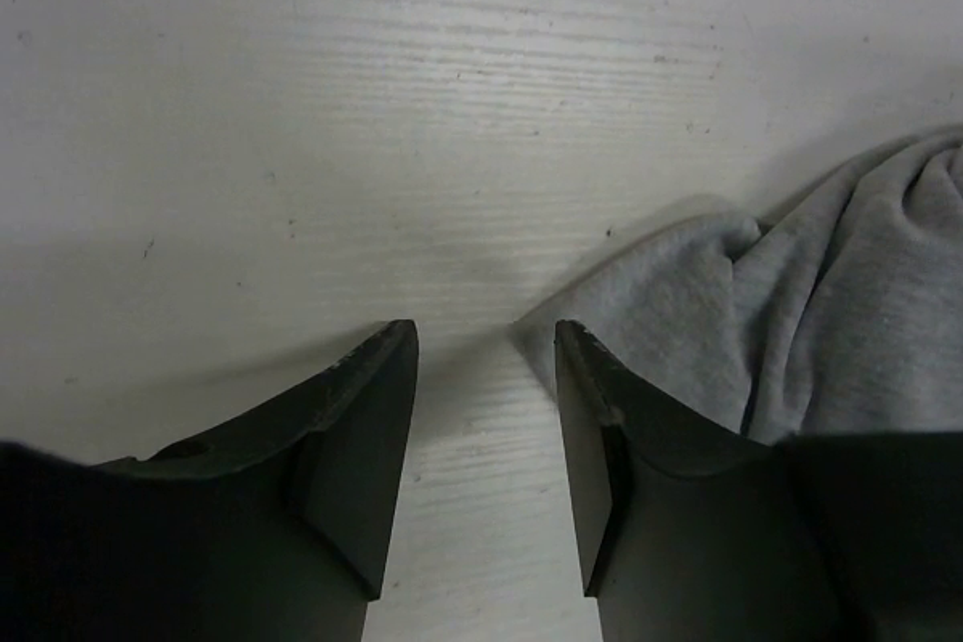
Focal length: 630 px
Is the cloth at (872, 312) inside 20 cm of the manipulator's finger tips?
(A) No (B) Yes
B
